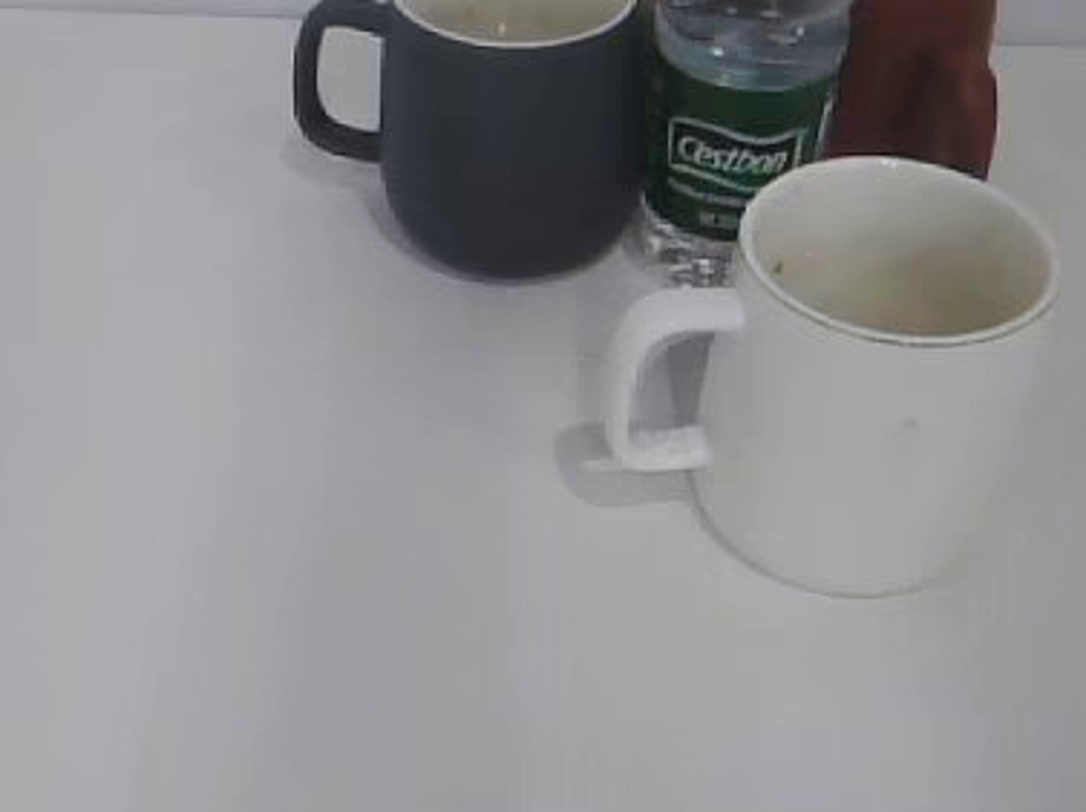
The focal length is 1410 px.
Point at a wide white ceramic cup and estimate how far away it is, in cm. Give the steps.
Position in the image: (851, 251)
Edges: (732, 546), (933, 167)
Span in pixels = sqrt((933 - 732)^2 + (546 - 167)^2) = 429 px
Actual span: about 11.6 cm
Depth = focal length * actual span / span in pixels = 1410 * 11.6 / 429 = 38.1 cm
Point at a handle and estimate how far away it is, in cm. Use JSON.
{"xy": [332, 142], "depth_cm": 49.6}
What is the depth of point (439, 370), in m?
0.448
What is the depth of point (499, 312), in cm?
47.0
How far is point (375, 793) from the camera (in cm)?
34.0
